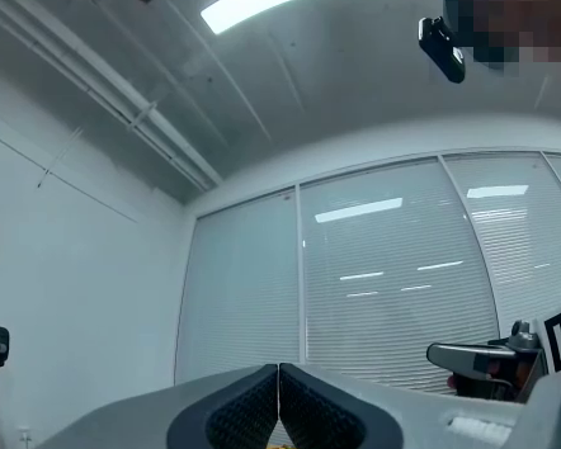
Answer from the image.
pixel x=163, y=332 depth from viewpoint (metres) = 1.32
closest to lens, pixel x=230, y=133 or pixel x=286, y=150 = pixel x=286, y=150
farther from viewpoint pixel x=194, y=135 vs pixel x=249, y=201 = pixel x=194, y=135
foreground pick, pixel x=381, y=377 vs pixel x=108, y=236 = pixel x=381, y=377
